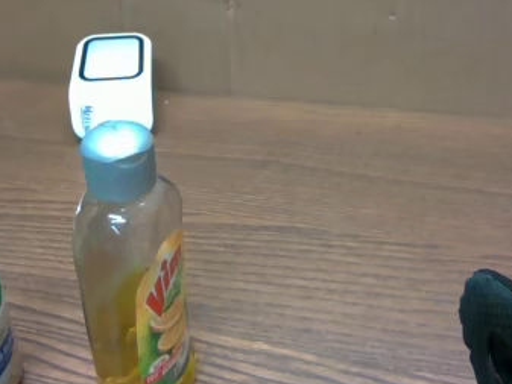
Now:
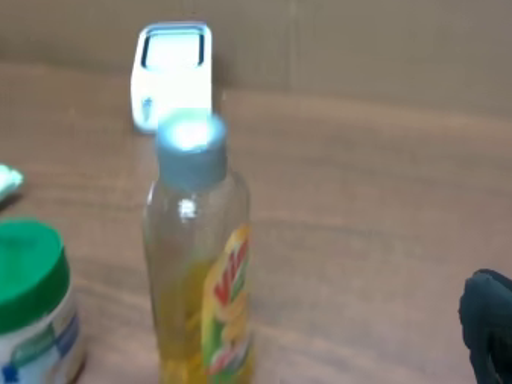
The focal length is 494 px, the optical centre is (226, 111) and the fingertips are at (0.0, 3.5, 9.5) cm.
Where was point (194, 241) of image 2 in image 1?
[125, 252]
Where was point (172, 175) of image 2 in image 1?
[99, 186]
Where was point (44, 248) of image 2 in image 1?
out of view
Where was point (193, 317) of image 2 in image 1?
[129, 329]
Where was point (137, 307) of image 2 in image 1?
[77, 322]
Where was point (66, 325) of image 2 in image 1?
out of view
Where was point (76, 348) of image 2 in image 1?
[11, 369]
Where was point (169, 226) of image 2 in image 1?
[99, 239]
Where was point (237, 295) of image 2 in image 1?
[172, 303]
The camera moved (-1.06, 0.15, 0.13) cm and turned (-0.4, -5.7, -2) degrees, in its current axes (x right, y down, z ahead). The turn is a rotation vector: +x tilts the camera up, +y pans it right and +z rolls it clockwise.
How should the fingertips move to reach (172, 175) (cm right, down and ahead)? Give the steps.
Match in image 1: (99, 186)
Lens distortion: small
Without the rotation = (99, 186) rotated by (0.4, 5.7, 2) degrees = (148, 177)
Parallax in x = 148 - 172 = -24 px
Pixels from centre = 148 - 226 = -78 px
Depth = (focal length · move right - pixels from centre · move ahead) / parallax = (494 · (-1.06) - (-78) · 0.13) / (-24) = (-523.64 - (-10.14)) / (-24) = -513.5 / (-24) = 21.4 cm
Right of the camera = (x - centre x) · depth / focal length = (172 - 226) · 21.4 / 494 = -2.3 cm
Down from the camera = (y - centre y) · depth / focal length = (175 - 111) · 21.4 / 494 = 2.8 cm
From the fingertips = (right, down, depth) - fingertips = (-2.3, 2.8, 21.4) - (0.0, 3.5, 9.5) = (-2.3, -0.7, 11.9) cm
Would closing now pinch that exact spot? no
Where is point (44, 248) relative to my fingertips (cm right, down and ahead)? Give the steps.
Match in image 1: out of view, so can't triangulate
Depth ≈ 26.4 cm
Right of the camera = (x - centre x) · depth / focal length = (44 - 226) · 26.4 / 494 = -9.7 cm
Down from the camera = (y - centre y) · depth / focal length = (248 - 111) · 26.4 / 494 = 7.3 cm
From the fingertips = (right, down, depth) - fingertips = (-9.7, 7.3, 26.4) - (0.0, 3.5, 9.5) = (-9.7, 3.8, 16.9) cm
Would closing now pinch that exact spot? no
